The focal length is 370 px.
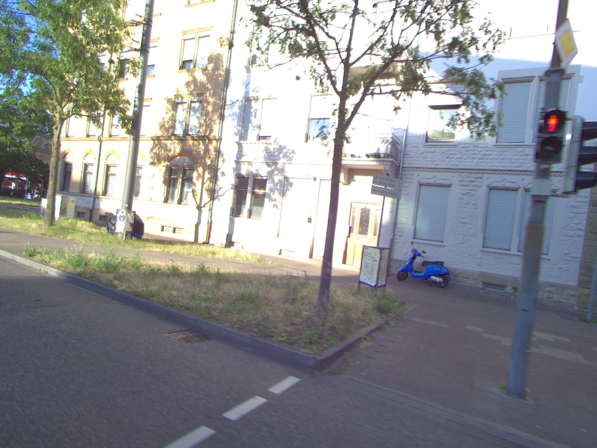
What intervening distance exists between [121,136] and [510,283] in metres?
21.7

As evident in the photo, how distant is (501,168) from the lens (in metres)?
12.3

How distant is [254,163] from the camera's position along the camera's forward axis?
17.4 metres

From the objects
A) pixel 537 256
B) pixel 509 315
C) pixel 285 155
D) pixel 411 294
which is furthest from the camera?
pixel 285 155

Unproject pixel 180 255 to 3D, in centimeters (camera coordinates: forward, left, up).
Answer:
(1178, 378, -98)

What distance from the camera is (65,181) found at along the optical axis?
25582 mm

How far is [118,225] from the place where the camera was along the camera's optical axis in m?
14.3

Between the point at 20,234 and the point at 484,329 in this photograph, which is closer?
the point at 484,329

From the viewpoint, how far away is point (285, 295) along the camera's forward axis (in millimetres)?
7540

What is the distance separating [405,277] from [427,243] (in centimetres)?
145

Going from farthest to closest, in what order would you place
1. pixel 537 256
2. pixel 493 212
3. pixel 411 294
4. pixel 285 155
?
pixel 285 155
pixel 493 212
pixel 411 294
pixel 537 256

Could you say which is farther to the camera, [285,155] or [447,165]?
[285,155]

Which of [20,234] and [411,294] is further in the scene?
[20,234]

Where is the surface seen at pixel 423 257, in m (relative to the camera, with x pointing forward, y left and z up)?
(13.41, -4.58, -1.18)

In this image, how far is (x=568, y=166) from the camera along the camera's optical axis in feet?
13.5

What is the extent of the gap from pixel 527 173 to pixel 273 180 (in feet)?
32.6

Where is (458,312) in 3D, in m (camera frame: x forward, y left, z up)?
(8.62, -3.79, -2.02)

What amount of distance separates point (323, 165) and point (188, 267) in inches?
321

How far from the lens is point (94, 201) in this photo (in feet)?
76.4

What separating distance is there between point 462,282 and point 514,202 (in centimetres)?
312

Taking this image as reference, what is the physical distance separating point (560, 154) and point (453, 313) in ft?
17.1

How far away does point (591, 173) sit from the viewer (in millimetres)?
3938

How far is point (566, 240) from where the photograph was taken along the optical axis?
1137 cm
